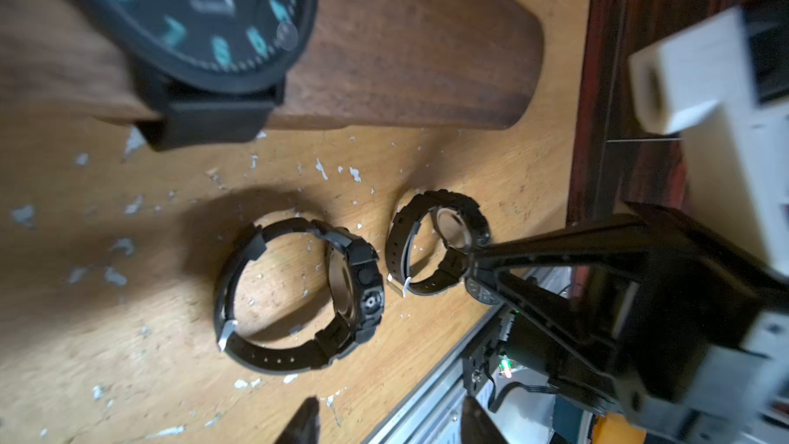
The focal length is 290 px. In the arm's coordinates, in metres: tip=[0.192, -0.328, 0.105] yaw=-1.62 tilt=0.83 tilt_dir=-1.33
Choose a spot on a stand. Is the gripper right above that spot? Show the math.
Stand: at (407, 64)
Where the gripper would land: (257, 313)
Offset right in the image ~ 0.021 m
Offset up in the image ~ 0.101 m
Image right, in the arm's axes = (cos(yaw), sin(yaw)) = (cos(-1.62), sin(-1.62)) = (-0.049, -0.999)
Image up, in the arm's axes = (-sin(yaw), cos(yaw)) = (0.999, -0.049)
Move = offset right * image right + offset up * image up = 0.021 * (-0.049, -0.999) + 0.101 * (0.999, -0.049) = (0.100, -0.026) m
New position = tip + move = (0.192, -0.328) + (0.100, -0.026) = (0.292, -0.354) m
Length of the move = sqrt(0.100**2 + (-0.026)**2) = 0.103 m
Lined up (within 0.02 m)? 0.103 >= 0.02, so no
